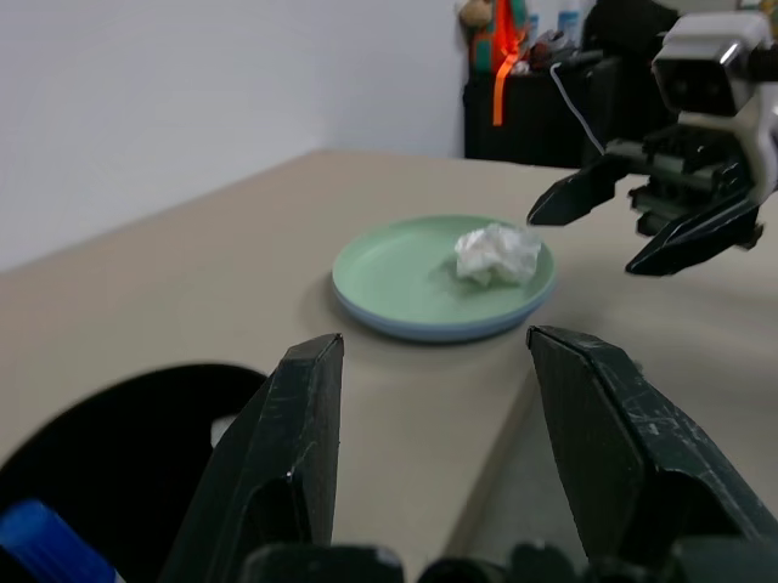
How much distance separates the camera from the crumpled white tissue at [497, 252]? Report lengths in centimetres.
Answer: approximately 38.4 cm
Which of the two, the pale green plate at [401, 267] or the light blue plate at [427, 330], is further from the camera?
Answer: the pale green plate
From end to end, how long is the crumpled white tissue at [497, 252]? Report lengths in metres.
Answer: approximately 0.065 m
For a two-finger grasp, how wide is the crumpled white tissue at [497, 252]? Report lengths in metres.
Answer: approximately 0.046 m
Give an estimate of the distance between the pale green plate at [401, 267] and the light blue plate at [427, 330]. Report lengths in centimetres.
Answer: approximately 13.0 cm
